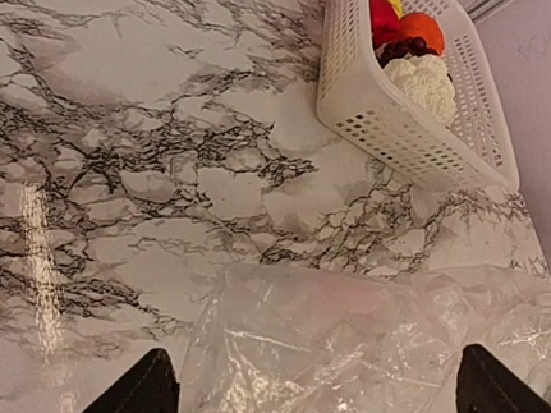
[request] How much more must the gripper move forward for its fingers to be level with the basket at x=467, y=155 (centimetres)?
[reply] 28.3
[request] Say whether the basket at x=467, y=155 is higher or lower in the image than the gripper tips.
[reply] higher
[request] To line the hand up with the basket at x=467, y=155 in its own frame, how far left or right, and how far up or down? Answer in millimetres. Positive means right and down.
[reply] 142, 79
